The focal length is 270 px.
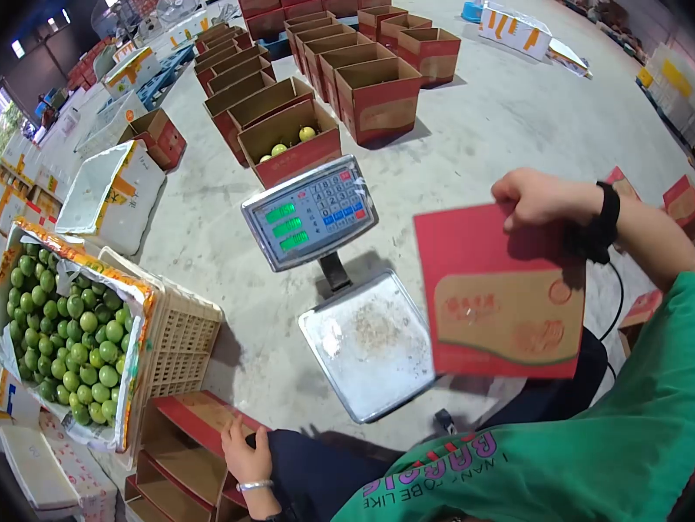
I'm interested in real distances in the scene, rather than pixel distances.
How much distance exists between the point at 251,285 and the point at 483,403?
832mm

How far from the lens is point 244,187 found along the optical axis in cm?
98.9

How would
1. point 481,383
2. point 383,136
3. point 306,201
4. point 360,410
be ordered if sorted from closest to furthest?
point 306,201 → point 360,410 → point 481,383 → point 383,136

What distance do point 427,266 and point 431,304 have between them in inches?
2.61

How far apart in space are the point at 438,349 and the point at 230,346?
0.666 m

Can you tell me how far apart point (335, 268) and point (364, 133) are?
0.561m

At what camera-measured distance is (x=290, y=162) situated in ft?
2.285

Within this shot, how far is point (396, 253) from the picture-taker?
2.780ft

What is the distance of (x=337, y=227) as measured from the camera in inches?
20.50

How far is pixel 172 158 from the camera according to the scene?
1.051 m

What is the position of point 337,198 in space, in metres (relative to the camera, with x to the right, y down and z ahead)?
(-0.019, -0.120, 0.503)

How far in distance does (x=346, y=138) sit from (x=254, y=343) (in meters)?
0.871

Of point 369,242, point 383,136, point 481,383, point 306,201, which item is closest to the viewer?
point 306,201

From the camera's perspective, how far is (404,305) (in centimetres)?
69.4

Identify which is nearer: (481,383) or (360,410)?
(360,410)

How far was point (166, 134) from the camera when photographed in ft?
3.237

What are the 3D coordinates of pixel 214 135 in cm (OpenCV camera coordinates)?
(-70.4, -65.4, 116.5)

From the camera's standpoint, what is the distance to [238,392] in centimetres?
72.3

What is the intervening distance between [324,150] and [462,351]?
630 mm

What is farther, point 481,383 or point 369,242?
point 369,242

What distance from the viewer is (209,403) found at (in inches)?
25.20

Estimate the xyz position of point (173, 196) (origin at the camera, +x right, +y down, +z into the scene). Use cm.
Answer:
(-79.8, -29.7, 101.0)
